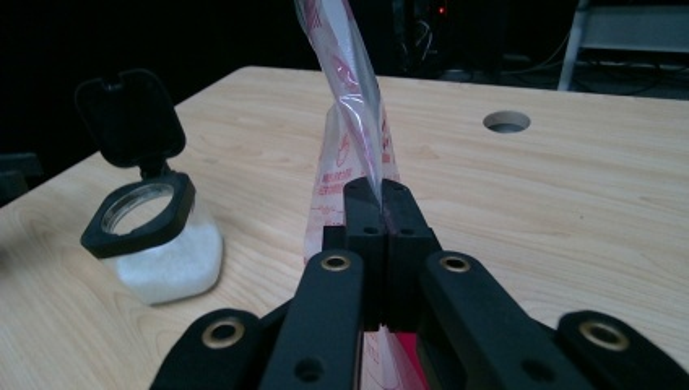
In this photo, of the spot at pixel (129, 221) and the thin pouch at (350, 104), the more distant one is the spot at pixel (129, 221).
